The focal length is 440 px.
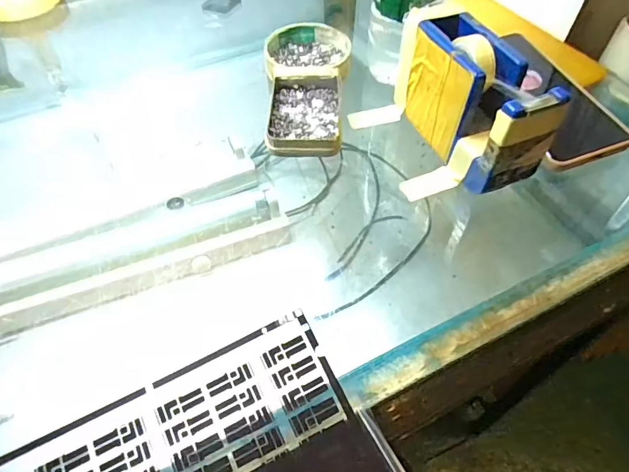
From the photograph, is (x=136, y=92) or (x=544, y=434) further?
(x=544, y=434)

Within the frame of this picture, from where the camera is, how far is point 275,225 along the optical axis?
487 millimetres

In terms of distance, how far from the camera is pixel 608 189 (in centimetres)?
48.7

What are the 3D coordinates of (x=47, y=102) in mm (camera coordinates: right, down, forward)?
(-403, -201, 666)

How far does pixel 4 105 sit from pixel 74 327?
38.8 centimetres

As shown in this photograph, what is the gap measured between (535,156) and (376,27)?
0.178 meters

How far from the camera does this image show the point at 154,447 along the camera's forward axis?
0.715 feet

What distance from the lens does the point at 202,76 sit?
2.554 feet

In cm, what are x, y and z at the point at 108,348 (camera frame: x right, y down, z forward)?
(-20.9, 11.4, 44.9)

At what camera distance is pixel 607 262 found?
0.987 ft

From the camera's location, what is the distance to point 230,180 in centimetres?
56.5

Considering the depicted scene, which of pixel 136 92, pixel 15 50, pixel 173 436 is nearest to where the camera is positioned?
pixel 173 436

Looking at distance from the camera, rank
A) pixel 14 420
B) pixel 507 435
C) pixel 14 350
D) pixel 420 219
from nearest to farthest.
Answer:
pixel 14 420
pixel 14 350
pixel 420 219
pixel 507 435

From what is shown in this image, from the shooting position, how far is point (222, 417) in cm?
22.6

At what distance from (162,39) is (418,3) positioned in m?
0.496

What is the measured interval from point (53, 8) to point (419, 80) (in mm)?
463

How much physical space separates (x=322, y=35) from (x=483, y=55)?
197mm

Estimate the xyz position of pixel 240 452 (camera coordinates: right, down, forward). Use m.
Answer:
(-0.036, 0.107, 0.219)

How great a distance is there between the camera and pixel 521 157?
11.73 inches

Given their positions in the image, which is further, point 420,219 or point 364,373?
point 420,219

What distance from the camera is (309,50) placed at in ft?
1.469

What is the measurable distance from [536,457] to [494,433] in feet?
0.316

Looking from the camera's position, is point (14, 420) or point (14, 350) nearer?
point (14, 420)
